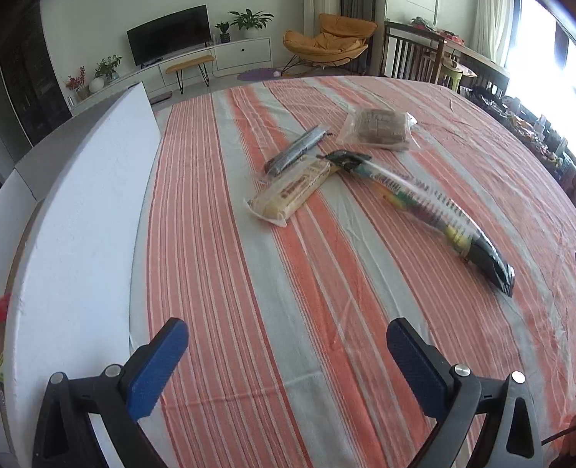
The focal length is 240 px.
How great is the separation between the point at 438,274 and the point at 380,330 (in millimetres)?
71

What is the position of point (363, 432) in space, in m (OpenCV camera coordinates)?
(0.047, 0.118, 0.099)

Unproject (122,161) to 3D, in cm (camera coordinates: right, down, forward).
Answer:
(-16.0, -7.4, 18.1)

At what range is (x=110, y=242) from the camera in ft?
0.48

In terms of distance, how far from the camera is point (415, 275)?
0.16 meters

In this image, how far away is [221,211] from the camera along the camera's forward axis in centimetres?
20.5

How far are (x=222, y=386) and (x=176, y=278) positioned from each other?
0.292ft

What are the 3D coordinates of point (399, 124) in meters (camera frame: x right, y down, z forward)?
(0.142, -0.144, 0.257)

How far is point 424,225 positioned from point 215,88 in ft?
7.57

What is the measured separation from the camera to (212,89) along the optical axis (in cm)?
184.9

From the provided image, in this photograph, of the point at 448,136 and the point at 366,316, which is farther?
the point at 448,136

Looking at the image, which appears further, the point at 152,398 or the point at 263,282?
the point at 263,282

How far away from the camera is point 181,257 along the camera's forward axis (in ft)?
0.58

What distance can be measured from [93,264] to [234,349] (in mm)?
113

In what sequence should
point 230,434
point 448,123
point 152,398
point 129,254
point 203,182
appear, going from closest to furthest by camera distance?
point 152,398, point 230,434, point 129,254, point 203,182, point 448,123

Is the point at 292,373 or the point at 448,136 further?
the point at 448,136

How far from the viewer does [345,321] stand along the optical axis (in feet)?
0.47

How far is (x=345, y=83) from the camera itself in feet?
1.38

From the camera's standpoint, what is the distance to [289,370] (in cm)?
12.7

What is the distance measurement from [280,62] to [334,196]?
273.1 cm

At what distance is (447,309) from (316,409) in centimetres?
11.9

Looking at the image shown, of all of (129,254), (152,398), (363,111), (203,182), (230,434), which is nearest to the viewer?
(152,398)

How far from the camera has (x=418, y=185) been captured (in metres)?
0.19
